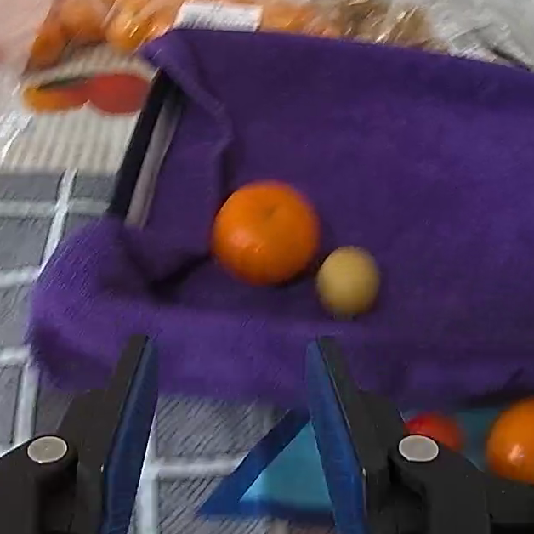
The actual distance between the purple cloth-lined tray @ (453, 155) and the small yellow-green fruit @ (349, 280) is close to 13.2 cm.
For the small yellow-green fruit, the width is 2.4 cm.
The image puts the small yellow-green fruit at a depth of 18.9 cm.
